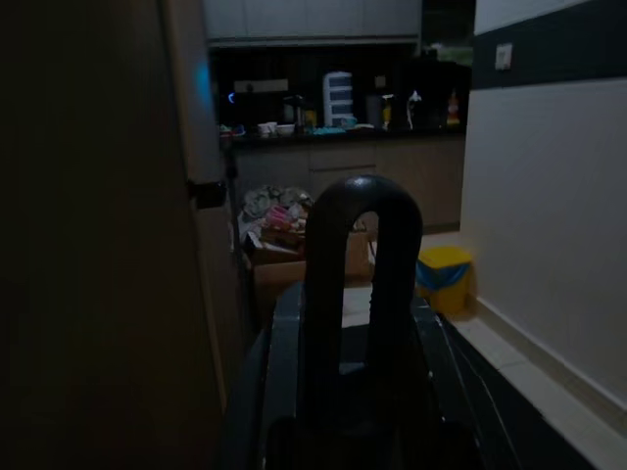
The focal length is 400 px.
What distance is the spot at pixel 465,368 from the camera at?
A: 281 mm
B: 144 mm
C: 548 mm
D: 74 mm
D
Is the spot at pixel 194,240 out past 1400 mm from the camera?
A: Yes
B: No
B
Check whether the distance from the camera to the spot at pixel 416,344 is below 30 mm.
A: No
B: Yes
A
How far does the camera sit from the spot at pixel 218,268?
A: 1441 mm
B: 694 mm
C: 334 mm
B
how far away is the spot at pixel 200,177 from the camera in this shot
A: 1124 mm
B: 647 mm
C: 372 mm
B
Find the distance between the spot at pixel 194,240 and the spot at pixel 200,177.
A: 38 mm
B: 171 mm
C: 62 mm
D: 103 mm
D
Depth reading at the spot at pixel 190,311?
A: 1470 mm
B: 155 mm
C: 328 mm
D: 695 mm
D
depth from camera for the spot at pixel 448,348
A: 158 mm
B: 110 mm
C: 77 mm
C
